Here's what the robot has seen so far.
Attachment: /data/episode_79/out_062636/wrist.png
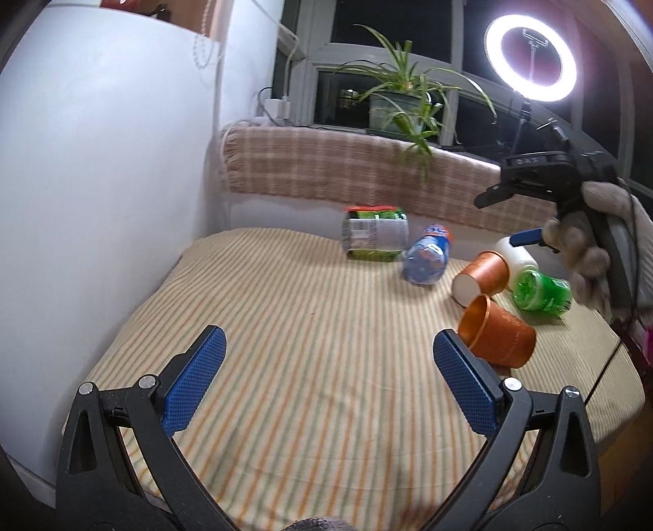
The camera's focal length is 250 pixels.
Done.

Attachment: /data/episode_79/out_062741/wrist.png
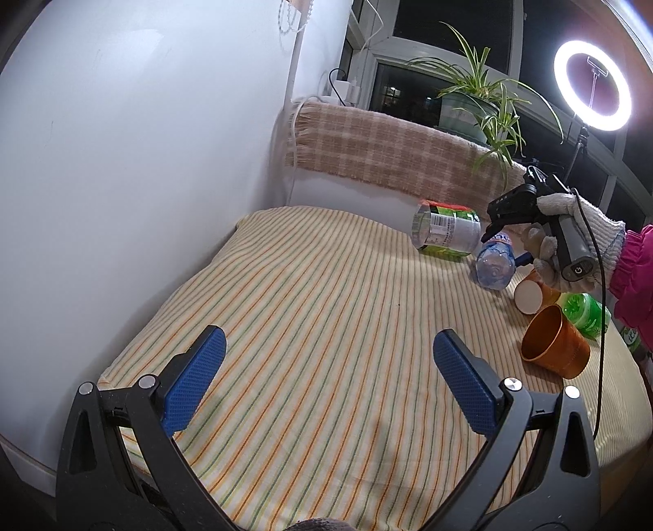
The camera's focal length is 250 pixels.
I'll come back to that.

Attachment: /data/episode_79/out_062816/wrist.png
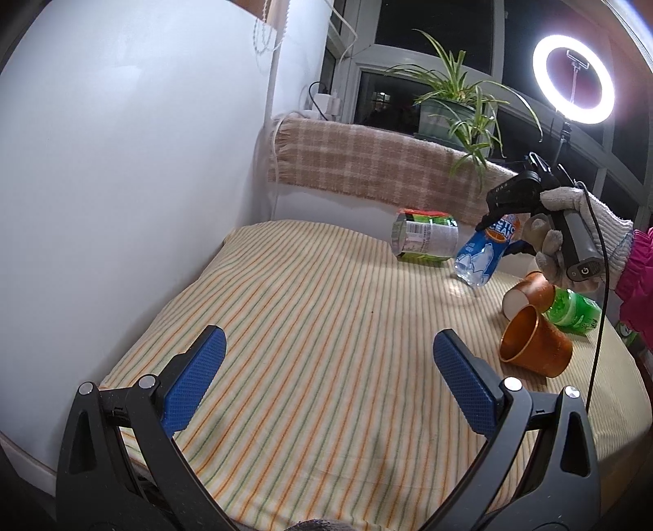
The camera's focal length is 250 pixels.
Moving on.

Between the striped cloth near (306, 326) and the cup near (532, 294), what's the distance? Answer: roughly 0.308 m
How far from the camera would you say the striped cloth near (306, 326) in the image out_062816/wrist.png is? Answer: roughly 0.245 m
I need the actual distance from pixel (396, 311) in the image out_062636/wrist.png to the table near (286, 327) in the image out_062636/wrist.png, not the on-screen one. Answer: roughly 0.139 m
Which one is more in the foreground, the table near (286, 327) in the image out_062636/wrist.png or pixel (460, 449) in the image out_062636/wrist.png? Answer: pixel (460, 449) in the image out_062636/wrist.png
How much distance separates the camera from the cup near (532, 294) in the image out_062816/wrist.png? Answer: roughly 0.261 m
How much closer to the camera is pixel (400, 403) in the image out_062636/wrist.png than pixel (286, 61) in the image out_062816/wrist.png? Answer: 0.218 m
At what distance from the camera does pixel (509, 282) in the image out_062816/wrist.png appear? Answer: roughly 0.390 m
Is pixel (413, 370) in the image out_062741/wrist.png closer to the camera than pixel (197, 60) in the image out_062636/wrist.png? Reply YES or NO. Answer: YES
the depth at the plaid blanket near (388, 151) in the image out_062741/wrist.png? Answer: roughly 0.412 m
